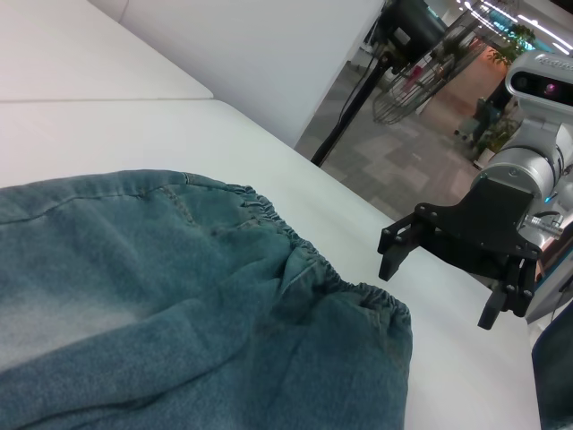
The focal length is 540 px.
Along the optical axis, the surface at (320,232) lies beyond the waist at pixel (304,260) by one hundred ninety-two millimetres.
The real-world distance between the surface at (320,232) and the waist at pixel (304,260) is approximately one hundred ninety-five millimetres.
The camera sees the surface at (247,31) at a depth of nine hundred seventeen millimetres.
